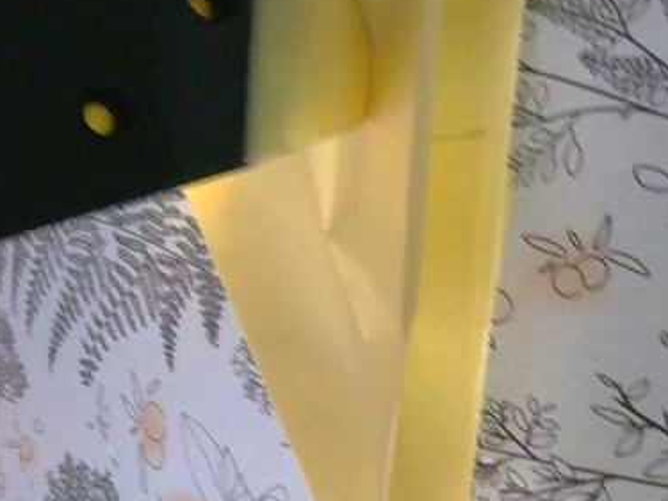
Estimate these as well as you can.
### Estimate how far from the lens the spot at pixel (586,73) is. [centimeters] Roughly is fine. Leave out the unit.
10

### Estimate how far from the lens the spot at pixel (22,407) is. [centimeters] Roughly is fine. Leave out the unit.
23

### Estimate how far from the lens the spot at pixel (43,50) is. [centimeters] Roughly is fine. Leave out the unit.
7

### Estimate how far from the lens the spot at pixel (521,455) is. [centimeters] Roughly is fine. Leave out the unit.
11

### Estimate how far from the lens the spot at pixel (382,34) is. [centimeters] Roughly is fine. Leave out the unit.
12

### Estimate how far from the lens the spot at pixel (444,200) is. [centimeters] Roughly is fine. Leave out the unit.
12

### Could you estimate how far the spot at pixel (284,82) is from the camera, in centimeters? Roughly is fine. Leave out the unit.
8

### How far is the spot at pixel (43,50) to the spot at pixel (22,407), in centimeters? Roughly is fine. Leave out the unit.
20

